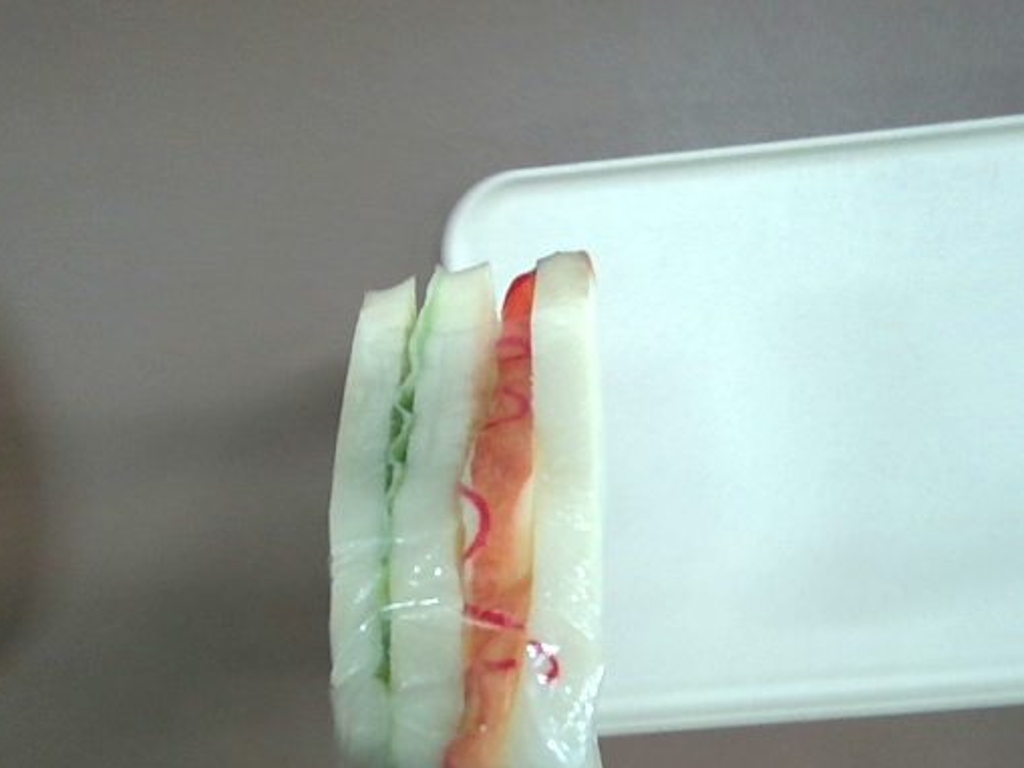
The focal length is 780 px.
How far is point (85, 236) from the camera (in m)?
0.340
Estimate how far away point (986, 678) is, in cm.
38.3
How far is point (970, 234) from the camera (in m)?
0.327
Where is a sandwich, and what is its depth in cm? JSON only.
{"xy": [461, 582], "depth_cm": 13.1}
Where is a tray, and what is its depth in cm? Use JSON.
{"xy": [884, 403], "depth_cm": 34.7}
